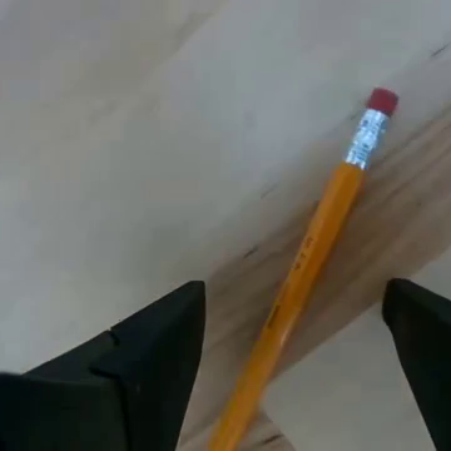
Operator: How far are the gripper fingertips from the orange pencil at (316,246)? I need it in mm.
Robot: Roughly 17 mm.
